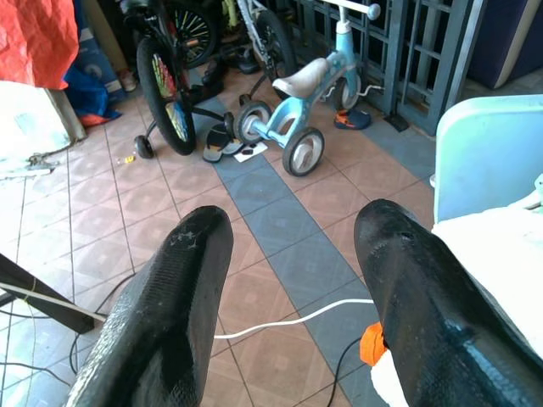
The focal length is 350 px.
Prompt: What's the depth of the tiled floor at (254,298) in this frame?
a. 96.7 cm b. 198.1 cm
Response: a

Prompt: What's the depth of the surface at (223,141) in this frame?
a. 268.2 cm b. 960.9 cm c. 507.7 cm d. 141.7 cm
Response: d

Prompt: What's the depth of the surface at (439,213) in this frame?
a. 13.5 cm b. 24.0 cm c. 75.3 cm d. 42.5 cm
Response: d

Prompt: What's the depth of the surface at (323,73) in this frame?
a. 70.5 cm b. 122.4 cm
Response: b

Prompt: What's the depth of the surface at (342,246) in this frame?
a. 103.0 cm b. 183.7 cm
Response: a

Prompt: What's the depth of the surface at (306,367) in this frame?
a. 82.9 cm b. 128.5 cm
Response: a

